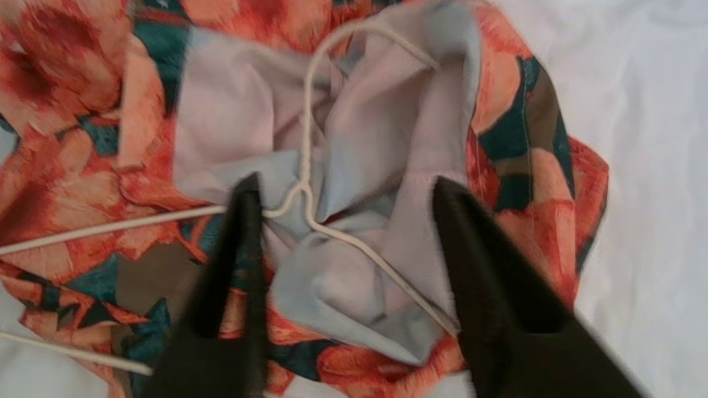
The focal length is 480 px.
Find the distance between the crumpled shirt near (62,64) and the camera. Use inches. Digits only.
9.8
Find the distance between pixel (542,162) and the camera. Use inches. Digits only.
9.7
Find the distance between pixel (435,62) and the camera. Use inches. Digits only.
9.7
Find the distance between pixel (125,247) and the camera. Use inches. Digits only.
9.5
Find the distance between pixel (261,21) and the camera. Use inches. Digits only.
10.5
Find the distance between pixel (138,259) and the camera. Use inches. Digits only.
9.5
